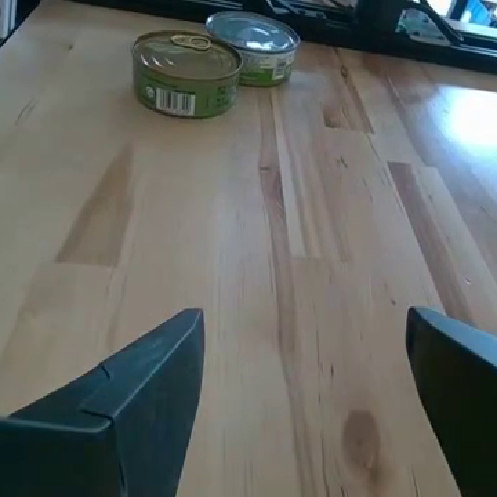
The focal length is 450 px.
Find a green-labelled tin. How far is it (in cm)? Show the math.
Location: (185, 64)
Opposite edges: (133, 73), (238, 73)
Span in the image = 238 − 133 = 105 px
Real span ≈ 7.9 cm
Depth = focal length × real span / span in the image = 450 × 7.9 / 105 = 33.9 cm
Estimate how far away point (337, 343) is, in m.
0.23
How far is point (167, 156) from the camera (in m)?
0.31
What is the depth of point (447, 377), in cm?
8.6
